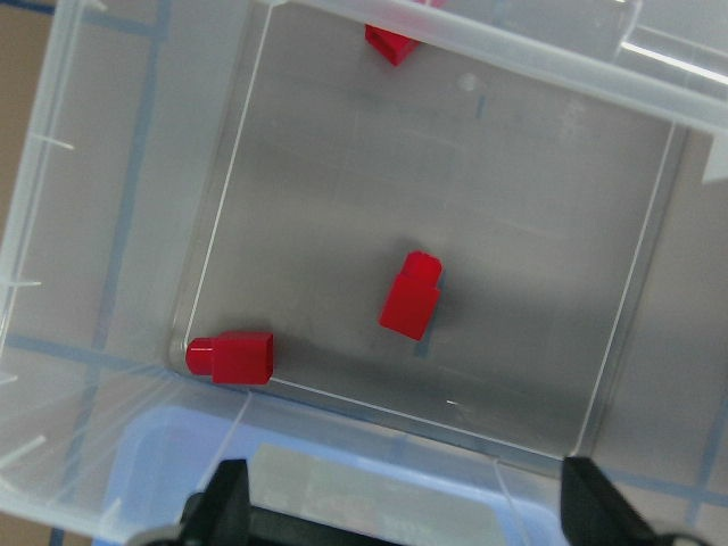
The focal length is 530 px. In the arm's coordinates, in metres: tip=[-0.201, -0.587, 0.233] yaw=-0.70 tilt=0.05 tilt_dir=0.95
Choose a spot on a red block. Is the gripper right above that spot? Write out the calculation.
Red block: at (236, 357)
Going straight down, the gripper lands at: (385, 335)
Error right in the picture: about -0.101 m
Error up in the picture: about -0.008 m
Picture right, in the arm's axes = (cos(yaw), sin(yaw)) = (cos(-0.70), sin(-0.70)) = (0.765, -0.644)
Picture up, in the arm's axes = (-sin(yaw), cos(yaw)) = (0.644, 0.765)
Move = error right * picture right + error up * picture up = -0.101 * (0.765, -0.644) + (-0.008) * (0.644, 0.765) = (-0.082, 0.059) m
New position = tip + move = (-0.201, -0.587) + (-0.082, 0.059) = (-0.283, -0.528) m
Length of the move = sqrt((-0.082)^2 + 0.059^2) = 0.101 m
Lined up (within 0.02 m)? 0.101 >= 0.02, so no
